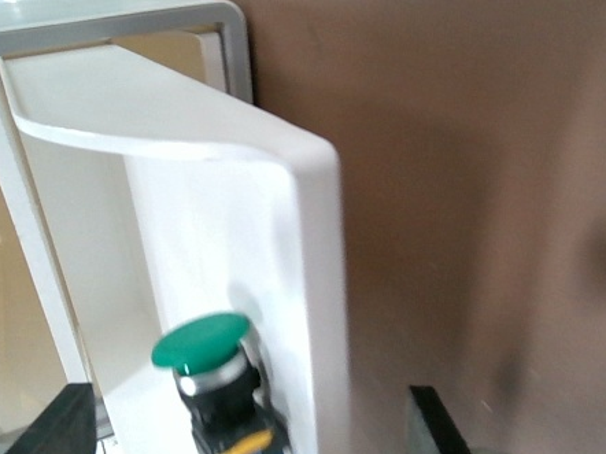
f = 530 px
The gripper's remaining advance to be level with the button at x=225, y=408 is 3.2 cm.
The left/right gap between the gripper fingers and the button at x=225, y=408 measures 1.1 cm left.
